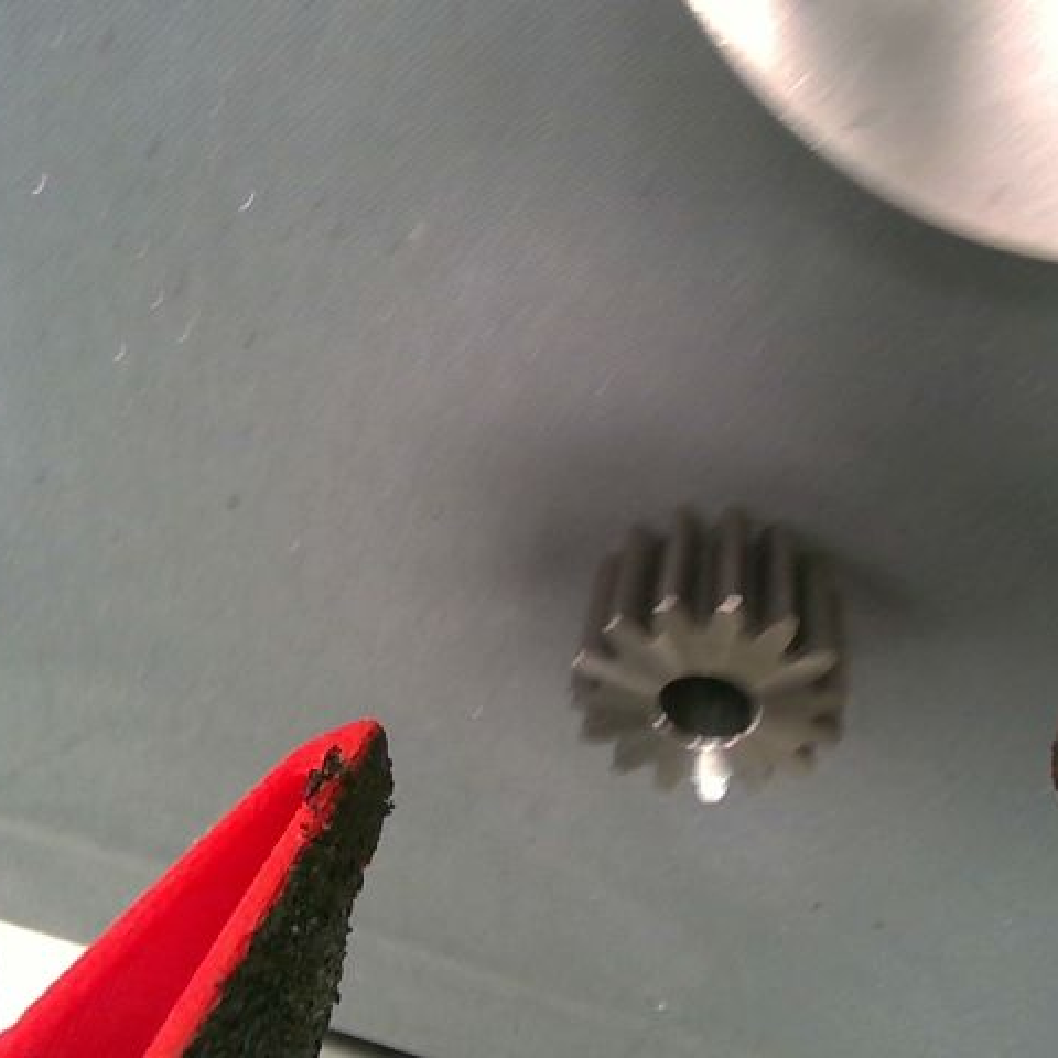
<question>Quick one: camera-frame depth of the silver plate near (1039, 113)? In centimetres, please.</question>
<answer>9.2 centimetres</answer>
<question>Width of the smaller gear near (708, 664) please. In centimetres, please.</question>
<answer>3.9 centimetres</answer>
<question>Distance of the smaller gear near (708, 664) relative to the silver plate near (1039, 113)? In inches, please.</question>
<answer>3.1 inches</answer>
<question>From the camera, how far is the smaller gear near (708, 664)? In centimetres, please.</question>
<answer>12.1 centimetres</answer>
